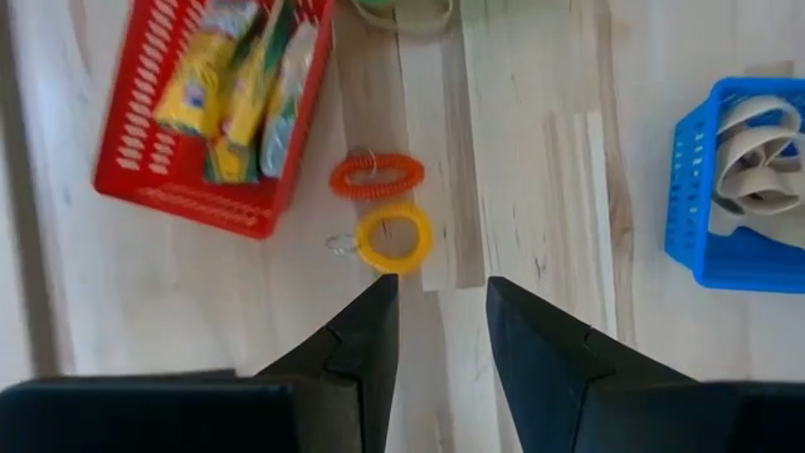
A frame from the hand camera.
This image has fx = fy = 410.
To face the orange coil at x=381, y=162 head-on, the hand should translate 2.7 cm left and 0.4 cm up.
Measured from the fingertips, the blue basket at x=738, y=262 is 25.8 cm away.
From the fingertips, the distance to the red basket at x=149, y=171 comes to 24.9 cm.
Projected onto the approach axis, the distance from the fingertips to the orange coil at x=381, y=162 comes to 17.7 cm.
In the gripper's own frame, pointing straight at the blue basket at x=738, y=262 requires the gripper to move down.
